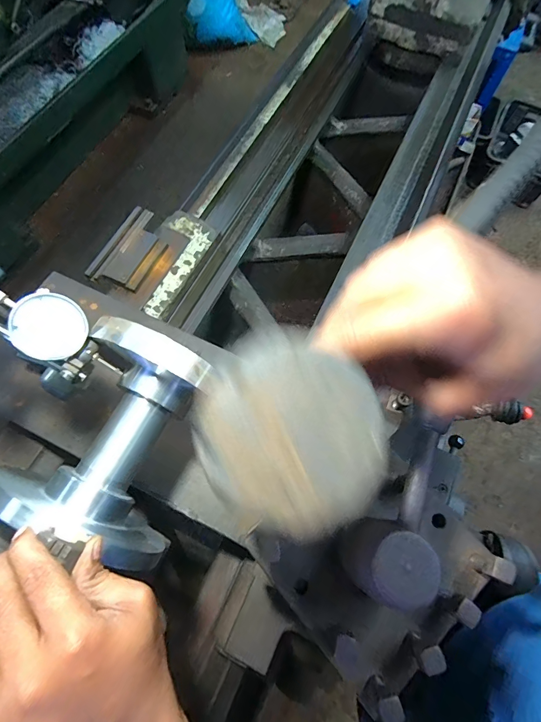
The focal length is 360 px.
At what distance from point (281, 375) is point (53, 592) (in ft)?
0.62

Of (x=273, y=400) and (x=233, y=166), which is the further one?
(x=233, y=166)

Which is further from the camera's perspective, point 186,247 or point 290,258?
point 290,258

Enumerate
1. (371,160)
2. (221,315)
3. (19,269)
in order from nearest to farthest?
(221,315)
(371,160)
(19,269)

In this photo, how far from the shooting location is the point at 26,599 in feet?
0.65

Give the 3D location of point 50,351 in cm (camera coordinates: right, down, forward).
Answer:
(-18.6, -0.8, 30.3)

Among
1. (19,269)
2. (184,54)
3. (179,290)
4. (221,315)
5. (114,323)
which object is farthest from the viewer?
(184,54)

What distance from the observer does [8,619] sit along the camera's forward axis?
19.2cm

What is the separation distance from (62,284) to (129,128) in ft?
6.34

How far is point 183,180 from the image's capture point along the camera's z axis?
223.9cm

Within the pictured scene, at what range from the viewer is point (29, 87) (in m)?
1.59

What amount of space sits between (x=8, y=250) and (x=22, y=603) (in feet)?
6.14

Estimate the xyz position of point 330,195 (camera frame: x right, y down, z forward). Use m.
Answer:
(0.160, -0.439, 0.949)

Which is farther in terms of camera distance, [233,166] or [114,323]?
[233,166]

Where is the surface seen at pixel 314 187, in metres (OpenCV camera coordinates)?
(0.118, -0.469, 0.968)

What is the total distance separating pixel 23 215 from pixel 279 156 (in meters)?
1.42

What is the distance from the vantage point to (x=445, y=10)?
915 mm

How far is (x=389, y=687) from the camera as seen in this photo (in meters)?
0.24

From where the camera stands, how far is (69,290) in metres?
0.56

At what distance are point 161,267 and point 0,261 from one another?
146.8 cm

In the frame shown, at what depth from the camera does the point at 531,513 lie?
1.39 meters

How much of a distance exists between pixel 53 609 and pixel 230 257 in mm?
631

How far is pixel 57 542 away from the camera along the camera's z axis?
0.23 meters
